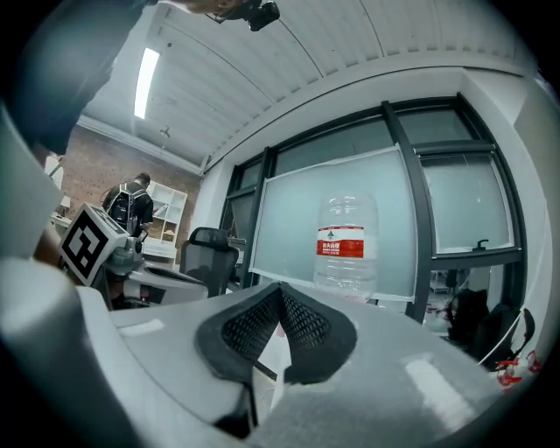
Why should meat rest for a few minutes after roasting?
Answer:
Resting lets the juices settle back through the meat, so less runs out when it is cut.
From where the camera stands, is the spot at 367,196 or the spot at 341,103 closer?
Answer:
Checking the spot at 367,196 against the spot at 341,103, the one with less depth is the spot at 367,196.
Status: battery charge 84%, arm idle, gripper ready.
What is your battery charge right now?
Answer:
84%
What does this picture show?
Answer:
It shows a wide-angle indoor view past your gripper's fingers towards a large clear plastic bottle near some windows, with a person and an office chair off to the left.
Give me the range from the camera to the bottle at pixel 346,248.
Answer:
In this image, the depth of the bottle at pixel 346,248 is roughly 38.3 cm.
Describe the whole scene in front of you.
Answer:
Your gripper's dark, textured fingers are in the foreground, with a large clear plastic bottle with a red and white label beyond them. Behind the bottle are dark-framed windows partly covered by a pale panel. To the left there is a person in dark clothing, an office chair, white shelving and a cube with a black and white marker on it.
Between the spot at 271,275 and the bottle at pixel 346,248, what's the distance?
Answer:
The direct distance between the spot at 271,275 and the bottle at pixel 346,248 works out to 114.6 cm.
